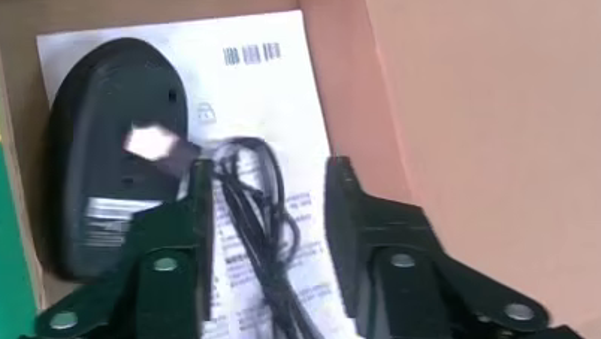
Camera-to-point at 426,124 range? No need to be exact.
13 in.

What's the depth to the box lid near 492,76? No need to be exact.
14 in.

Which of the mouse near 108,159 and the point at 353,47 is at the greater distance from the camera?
The point at 353,47.

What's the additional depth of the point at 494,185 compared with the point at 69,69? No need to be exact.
2 in.

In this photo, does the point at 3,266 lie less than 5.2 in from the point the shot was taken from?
No.

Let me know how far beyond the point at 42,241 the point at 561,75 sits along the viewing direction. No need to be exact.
4 in.

